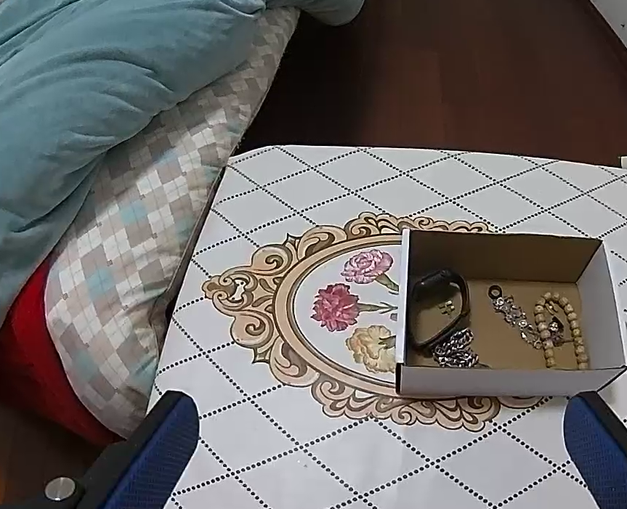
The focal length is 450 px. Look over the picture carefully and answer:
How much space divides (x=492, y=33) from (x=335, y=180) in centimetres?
139.8

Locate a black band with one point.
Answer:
[438, 305]

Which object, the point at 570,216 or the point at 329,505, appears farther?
the point at 570,216

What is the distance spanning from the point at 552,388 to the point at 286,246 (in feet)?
0.95

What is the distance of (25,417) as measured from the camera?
35.97 inches

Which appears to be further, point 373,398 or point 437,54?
point 437,54

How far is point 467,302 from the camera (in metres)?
0.37

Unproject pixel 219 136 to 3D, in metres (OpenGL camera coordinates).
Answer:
(-0.128, 0.157, -0.577)

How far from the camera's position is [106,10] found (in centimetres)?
47.9

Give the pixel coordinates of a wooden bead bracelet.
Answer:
(561,332)

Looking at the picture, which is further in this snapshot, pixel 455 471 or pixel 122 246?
pixel 122 246

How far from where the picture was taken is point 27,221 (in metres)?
0.39

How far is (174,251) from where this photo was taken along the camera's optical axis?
19.35 inches

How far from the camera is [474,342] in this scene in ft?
1.21

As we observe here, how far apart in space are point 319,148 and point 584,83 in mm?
1242

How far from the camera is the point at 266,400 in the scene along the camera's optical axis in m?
0.37

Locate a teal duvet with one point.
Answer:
[33, 134]

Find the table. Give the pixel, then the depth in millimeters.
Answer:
(375, 497), 310 millimeters

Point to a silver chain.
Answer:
(456, 353)

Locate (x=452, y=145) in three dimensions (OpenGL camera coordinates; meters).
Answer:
(0.369, 0.298, -1.139)

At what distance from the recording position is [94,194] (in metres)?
0.49

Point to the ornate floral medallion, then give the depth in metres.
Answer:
[331, 308], 0.411 metres

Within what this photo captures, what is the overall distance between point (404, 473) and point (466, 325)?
0.469 ft
